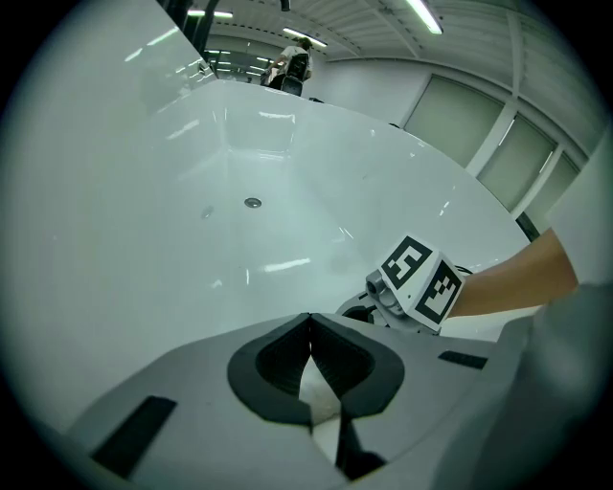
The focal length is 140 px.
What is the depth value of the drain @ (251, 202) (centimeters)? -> Approximately 54.0 centimeters.
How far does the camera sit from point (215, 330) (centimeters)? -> 25.5 centimeters from the camera.
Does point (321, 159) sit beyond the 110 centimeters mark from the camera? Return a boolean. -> False
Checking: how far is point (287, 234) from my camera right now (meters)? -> 0.491 meters.
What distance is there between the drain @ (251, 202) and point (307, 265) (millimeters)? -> About 336 millimeters, straight-line.
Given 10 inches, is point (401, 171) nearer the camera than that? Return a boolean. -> False
